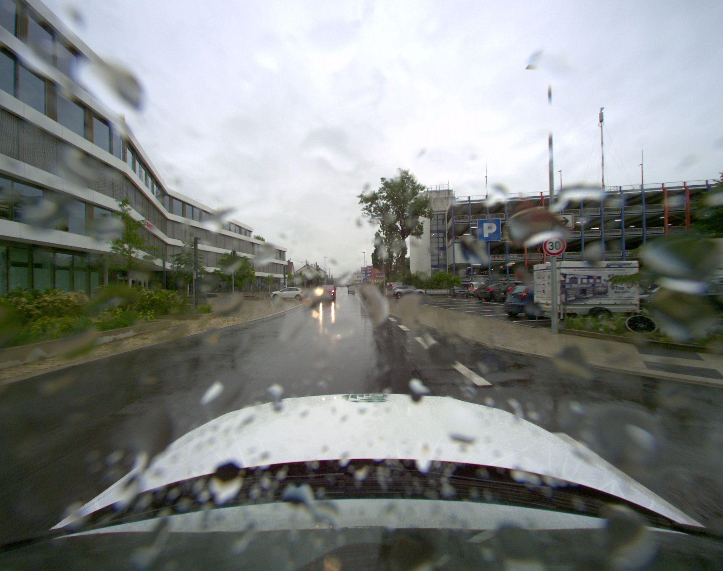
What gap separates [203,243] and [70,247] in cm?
3282

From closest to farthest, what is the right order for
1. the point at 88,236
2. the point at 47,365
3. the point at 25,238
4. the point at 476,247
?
the point at 47,365 < the point at 25,238 < the point at 88,236 < the point at 476,247

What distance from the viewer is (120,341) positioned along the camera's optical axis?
8.00 meters

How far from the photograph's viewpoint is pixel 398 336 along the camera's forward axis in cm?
875

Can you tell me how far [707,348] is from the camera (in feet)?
19.9

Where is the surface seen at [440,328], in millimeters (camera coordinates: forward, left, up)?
(10445, -2931, -1557)

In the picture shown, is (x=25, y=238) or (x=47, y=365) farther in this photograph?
(x=25, y=238)

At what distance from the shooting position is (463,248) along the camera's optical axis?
43.7 metres

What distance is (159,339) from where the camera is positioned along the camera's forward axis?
8428 mm

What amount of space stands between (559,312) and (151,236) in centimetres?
4766

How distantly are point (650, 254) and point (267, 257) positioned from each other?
79.5 meters

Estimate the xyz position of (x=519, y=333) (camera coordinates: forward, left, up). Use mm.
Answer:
(8587, -4791, -1441)

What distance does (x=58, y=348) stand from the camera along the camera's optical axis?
648 cm

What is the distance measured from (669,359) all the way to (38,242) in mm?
34860

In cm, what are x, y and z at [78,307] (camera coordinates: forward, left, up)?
(981, 981, -74)

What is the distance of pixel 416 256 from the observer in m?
58.4

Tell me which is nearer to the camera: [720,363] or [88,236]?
[720,363]

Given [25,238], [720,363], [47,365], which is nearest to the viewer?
[720,363]

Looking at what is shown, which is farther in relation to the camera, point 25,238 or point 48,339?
point 25,238

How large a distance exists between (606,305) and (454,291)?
26741 mm

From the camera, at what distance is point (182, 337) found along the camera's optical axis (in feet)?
28.7

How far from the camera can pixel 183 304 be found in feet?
46.9

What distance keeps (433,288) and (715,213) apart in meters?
34.6
